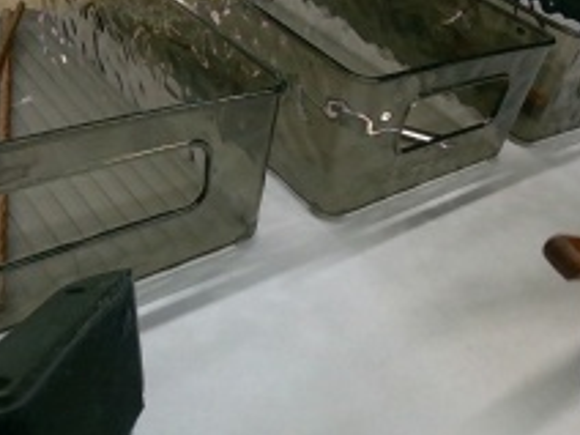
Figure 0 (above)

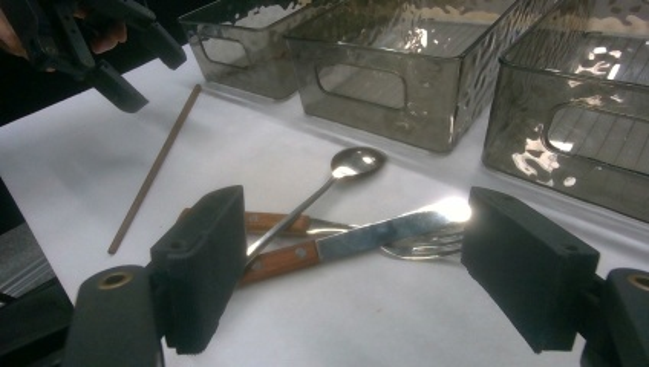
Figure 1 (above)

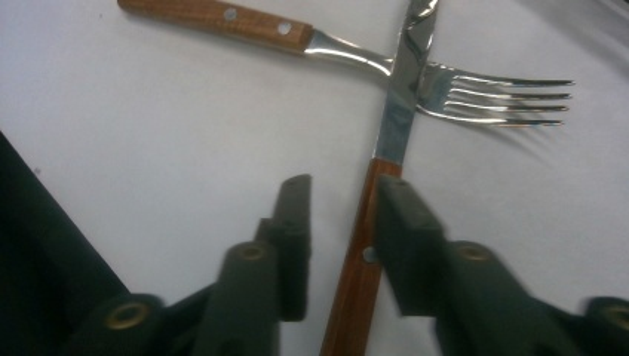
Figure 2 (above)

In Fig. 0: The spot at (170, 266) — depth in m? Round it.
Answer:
0.25m
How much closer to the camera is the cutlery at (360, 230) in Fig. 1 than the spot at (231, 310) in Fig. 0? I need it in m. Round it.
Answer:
0.04m
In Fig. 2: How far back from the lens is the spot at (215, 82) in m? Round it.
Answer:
0.15m
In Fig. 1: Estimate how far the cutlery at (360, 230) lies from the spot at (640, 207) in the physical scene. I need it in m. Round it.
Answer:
0.15m
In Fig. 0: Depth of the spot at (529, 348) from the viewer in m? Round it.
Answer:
0.25m
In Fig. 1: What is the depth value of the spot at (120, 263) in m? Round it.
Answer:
0.23m
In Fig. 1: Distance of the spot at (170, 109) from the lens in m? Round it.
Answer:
0.39m
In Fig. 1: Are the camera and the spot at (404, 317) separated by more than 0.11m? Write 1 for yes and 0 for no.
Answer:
1
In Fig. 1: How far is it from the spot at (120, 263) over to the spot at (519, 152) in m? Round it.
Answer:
0.27m
